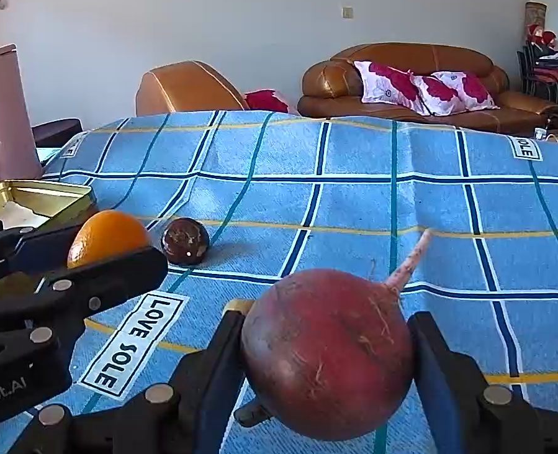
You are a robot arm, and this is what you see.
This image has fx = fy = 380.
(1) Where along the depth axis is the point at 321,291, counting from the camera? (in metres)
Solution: It's 0.101m away.
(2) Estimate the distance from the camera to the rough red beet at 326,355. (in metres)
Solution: Around 0.088m.
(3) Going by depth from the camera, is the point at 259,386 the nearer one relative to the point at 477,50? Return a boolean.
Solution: True
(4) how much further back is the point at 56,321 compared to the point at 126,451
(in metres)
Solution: 0.044m behind.
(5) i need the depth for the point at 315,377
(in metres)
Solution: Estimated at 0.086m.
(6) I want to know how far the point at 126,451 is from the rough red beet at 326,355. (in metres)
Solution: 0.051m or so.
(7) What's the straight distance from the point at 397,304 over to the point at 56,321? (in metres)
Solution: Somewhere around 0.103m.
